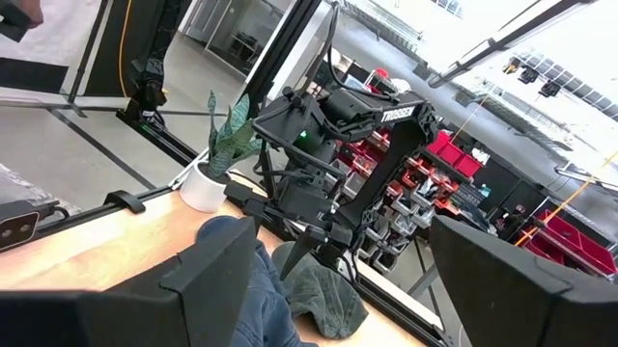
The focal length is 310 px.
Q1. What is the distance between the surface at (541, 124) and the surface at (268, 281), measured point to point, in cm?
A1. about 509.2 cm

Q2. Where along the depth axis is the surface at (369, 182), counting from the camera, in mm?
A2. about 680 mm

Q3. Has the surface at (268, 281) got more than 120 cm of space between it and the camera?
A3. no

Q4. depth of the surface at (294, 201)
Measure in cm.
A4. about 41.1 cm

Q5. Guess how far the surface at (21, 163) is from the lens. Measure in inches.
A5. about 63.1 in

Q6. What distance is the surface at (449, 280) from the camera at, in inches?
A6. about 3.6 in

